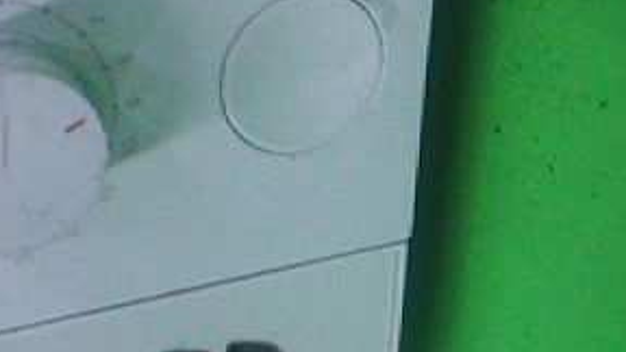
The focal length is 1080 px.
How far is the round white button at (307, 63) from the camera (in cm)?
20.4
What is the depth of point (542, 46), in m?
0.211
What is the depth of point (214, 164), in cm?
21.0
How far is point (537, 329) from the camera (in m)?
0.220
